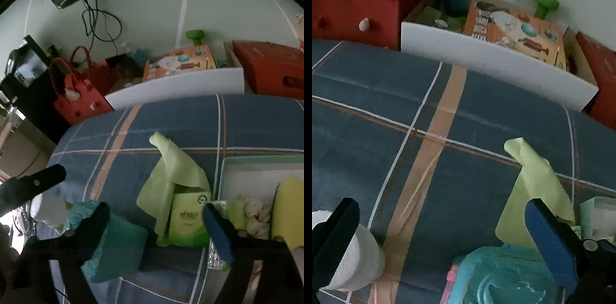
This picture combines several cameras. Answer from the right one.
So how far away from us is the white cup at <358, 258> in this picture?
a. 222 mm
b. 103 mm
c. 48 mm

b. 103 mm

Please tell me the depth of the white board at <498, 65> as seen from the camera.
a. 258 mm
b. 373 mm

b. 373 mm

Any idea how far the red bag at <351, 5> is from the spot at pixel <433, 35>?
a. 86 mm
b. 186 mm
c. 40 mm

b. 186 mm

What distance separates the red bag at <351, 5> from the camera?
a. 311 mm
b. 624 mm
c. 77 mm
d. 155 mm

a. 311 mm

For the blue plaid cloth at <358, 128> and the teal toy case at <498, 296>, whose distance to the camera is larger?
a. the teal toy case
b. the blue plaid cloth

b. the blue plaid cloth

